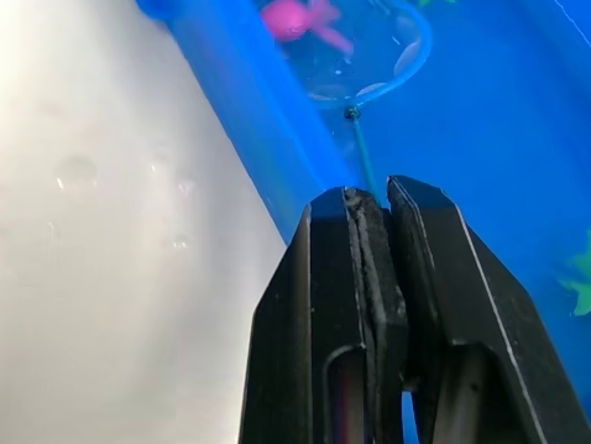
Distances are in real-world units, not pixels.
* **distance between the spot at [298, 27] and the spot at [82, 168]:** 0.100 m
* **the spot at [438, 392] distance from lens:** 0.061 m
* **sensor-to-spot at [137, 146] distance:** 0.191 m
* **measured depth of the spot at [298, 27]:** 0.194 m
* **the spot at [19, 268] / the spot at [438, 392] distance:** 0.156 m
